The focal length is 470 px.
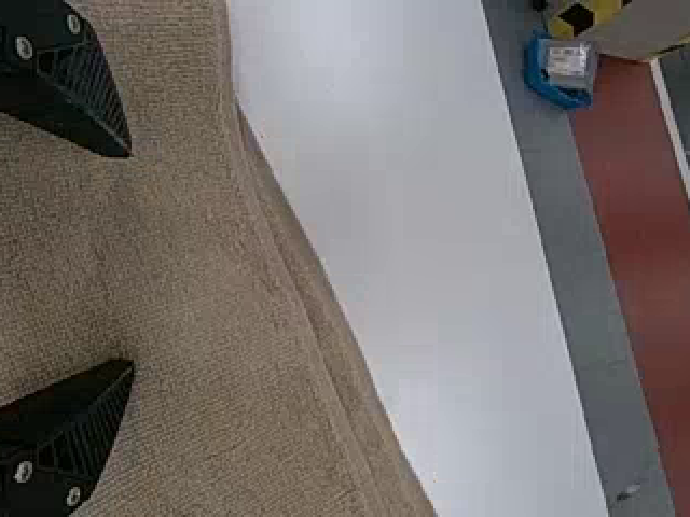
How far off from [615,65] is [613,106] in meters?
0.254

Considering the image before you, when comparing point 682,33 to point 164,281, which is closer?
point 164,281

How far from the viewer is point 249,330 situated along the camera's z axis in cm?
21.0

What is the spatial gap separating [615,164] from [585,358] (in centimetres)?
92.6

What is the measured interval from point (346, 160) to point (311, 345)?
0.390ft

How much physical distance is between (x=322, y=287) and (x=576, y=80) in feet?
6.480

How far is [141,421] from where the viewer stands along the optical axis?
193 mm

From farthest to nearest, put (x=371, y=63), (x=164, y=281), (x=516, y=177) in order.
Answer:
(x=516, y=177) → (x=371, y=63) → (x=164, y=281)

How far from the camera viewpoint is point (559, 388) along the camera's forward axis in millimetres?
338

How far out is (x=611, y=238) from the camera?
1.977 m

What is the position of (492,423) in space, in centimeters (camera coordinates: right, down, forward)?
(9.2, 10.3, 29.9)

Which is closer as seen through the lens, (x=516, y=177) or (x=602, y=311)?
(x=516, y=177)

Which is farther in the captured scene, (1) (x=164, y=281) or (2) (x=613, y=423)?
(2) (x=613, y=423)

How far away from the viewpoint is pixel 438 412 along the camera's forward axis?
279mm

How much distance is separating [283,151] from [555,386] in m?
0.246

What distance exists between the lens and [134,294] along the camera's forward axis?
19.9 cm

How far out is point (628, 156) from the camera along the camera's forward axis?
86.85 inches

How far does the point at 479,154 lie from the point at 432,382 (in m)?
0.168

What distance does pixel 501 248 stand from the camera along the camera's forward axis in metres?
0.336

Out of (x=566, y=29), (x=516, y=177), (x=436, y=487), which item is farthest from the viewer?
(x=566, y=29)

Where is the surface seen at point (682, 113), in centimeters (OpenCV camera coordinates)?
(180.7, -78.4, 263.3)

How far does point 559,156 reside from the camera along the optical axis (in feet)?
6.217

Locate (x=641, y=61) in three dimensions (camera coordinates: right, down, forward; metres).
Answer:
(1.491, -0.998, 2.456)
